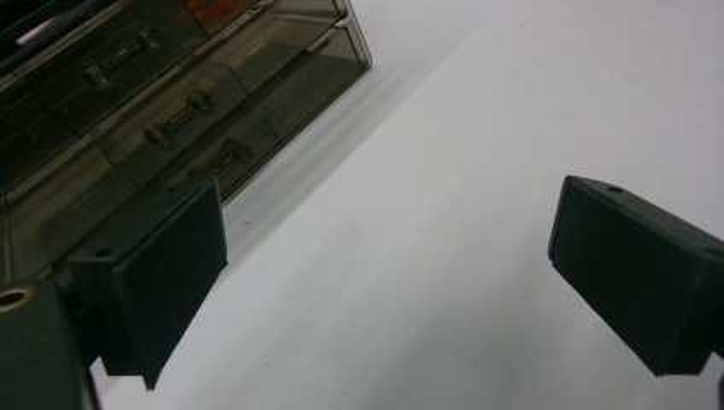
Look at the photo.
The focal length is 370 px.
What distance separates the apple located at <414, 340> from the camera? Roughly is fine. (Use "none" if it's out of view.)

none

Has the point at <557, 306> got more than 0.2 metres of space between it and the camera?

no

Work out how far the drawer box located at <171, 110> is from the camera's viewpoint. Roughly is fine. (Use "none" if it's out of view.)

about 0.17 metres

